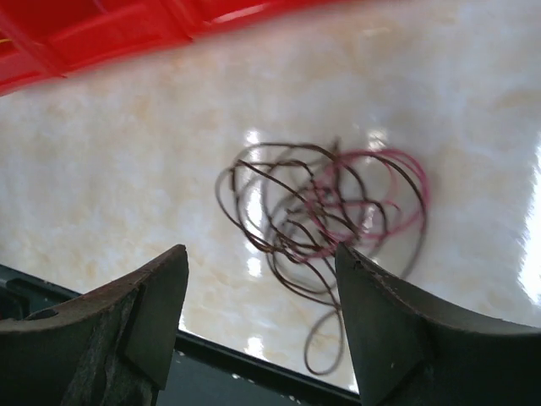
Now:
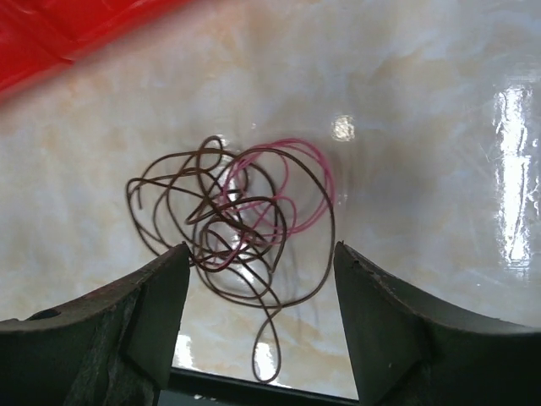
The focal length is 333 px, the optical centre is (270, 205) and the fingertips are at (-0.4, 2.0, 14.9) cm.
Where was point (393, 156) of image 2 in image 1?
[495, 183]
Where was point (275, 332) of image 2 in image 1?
[341, 331]
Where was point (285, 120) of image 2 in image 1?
[392, 131]
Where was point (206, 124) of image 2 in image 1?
[309, 121]
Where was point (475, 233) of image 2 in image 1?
out of view
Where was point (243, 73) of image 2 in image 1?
[358, 79]
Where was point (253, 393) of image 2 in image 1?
[287, 382]
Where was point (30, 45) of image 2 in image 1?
[163, 19]
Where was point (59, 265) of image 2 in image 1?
[124, 228]
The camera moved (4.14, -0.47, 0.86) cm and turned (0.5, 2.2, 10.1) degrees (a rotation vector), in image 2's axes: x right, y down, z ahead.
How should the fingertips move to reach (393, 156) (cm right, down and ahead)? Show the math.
Same point in image 1: (495, 183)
Lens distortion: small
Corrected for the turn = (495, 183) rotated by (-0.5, -2.2, -10.1) degrees = (470, 149)
Disparity in x = 470 − 393 = 77 px
Pixels from centre = 470 − 270 = 200 px
Depth = (focal length × move right − pixels from centre × move ahead) / disparity = (333 × 4.14 − 200 × 0.86) / 77 = (1378.62 − 172) / 77 = 1206.62 / 77 = 15.7 cm
Right of the camera = (x − centre x) × depth / focal length = (393 − 270) × 15.7 / 333 = 5.8 cm
Down from the camera = (y − centre y) × depth / focal length = (156 − 205) × 15.7 / 333 = -2.3 cm
From the fingertips = (right, down, depth) − fingertips = (5.8, -2.3, 15.7) − (-0.4, 2.0, 14.9) = (6.2, -4.3, 0.8) cm
Between the fingers? no
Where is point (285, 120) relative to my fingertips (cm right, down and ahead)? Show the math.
Same point in image 1: (392, 131)
Lens distortion: small
Corrected for the turn = (392, 131) rotated by (-0.5, -2.2, -10.1) degrees = (363, 116)
Disparity in x = 363 − 285 = 78 px
Pixels from centre = 363 − 270 = 93 px
Depth = (focal length × move right − pixels from centre × move ahead) / disparity = (333 × 4.14 − 93 × 0.86) / 78 = (1378.62 − 79.98) / 78 = 1298.64 / 78 = 16.6 cm
Right of the camera = (x − centre x) × depth / focal length = (285 − 270) × 16.6 / 333 = 0.7 cm
Down from the camera = (y − centre y) × depth / focal length = (120 − 205) × 16.6 / 333 = -4.2 cm
From the fingertips = (right, down, depth) − fingertips = (0.7, -4.2, 16.6) − (-0.4, 2.0, 14.9) = (1.1, -6.2, 1.7) cm
Between the fingers? no
